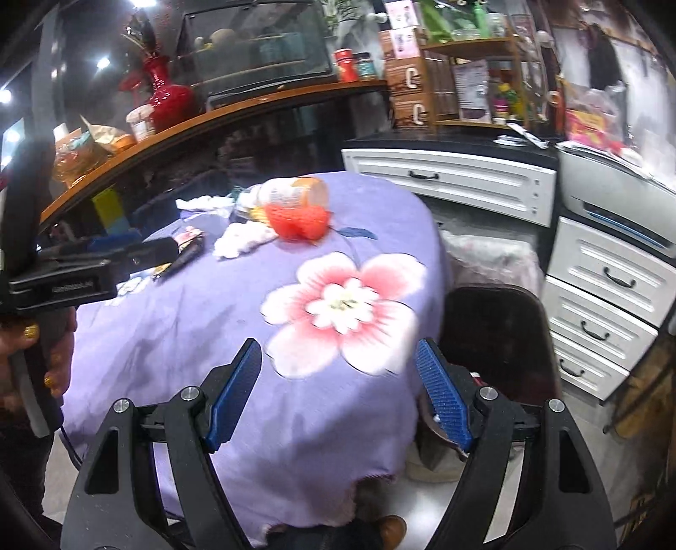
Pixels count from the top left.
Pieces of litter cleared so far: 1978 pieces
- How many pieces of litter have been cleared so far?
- 1978 pieces
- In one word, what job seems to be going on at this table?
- Tidying
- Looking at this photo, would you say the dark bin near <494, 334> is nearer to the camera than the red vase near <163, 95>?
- Yes.
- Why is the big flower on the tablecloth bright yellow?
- It isn't yellow, it's pink and white
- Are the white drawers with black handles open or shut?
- They're shut
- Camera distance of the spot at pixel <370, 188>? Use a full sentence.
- Along the camera's viewing axis, the spot at pixel <370, 188> is 45.9 cm out.
